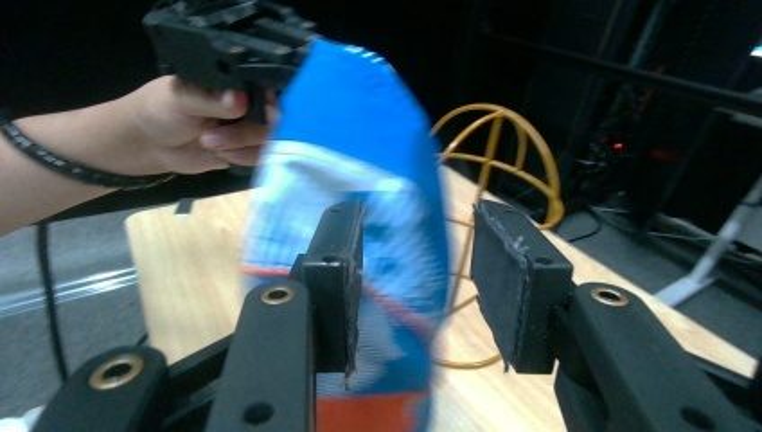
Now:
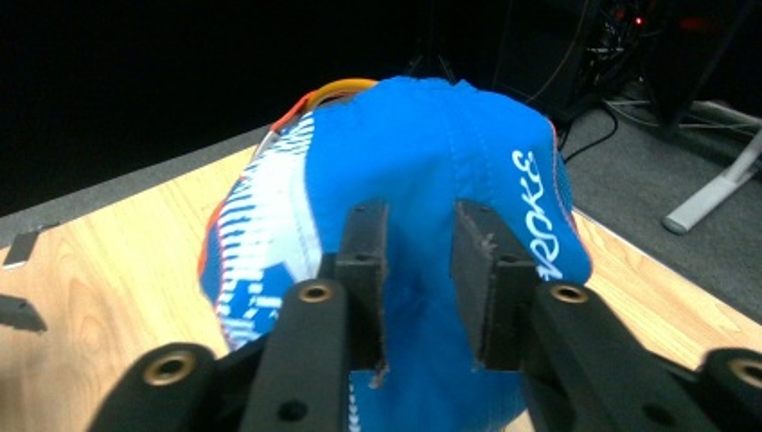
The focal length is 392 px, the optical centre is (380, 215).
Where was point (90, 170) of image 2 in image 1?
[157, 191]
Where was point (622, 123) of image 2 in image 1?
[604, 225]
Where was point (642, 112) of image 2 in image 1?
[621, 218]
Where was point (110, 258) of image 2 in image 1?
[246, 220]
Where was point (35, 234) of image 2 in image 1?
[191, 201]
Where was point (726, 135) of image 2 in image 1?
[690, 246]
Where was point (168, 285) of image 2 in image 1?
hidden
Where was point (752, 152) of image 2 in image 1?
[709, 258]
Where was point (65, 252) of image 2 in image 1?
[214, 213]
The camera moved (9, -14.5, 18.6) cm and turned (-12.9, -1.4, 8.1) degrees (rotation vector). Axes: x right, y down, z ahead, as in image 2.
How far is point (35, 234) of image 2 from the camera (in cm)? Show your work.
In image 1: (191, 201)
Lens distortion: small
Corrected for the turn = (191, 201) rotated by (12.9, 1.4, -8.1) degrees = (192, 138)
Disparity in x = 192 − 35 = 157 px
Pixels from centre = 192 − 380 = -188 px
Depth = (focal length × move right − pixels from centre × move ahead) / disparity = (392 × 9 − (-188) × 18.6) / 157 = (3528 − (-3496.8)) / 157 = 7024.8 / 157 = 44.7 cm
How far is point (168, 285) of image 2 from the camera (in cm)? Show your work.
In image 1: hidden, so can't triangulate
Depth ≈ 38.8 cm
